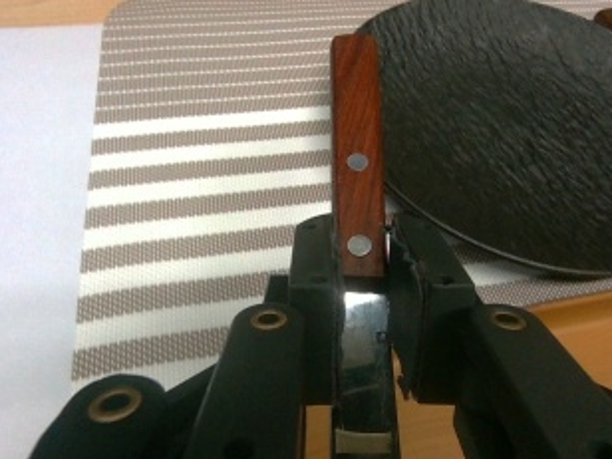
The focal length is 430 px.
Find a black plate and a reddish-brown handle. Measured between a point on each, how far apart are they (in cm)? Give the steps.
Black plate: pixel (557, 146), depth ≈ 23.3 cm
Reddish-brown handle: pixel (358, 181), depth ≈ 10.5 cm
Gap in the image plane ≈ 12.5 cm
Depth gap = 23.3 − 10.5 = 12.8 cm
Distance = √(gap in the image plane² + depth gap²) = √(12.5² + 12.8²) = 17.9 cm
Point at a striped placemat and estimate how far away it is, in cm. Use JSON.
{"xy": [211, 152], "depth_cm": 22.4}
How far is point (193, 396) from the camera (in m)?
0.067
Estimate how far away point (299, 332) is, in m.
0.070
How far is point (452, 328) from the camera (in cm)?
7.9
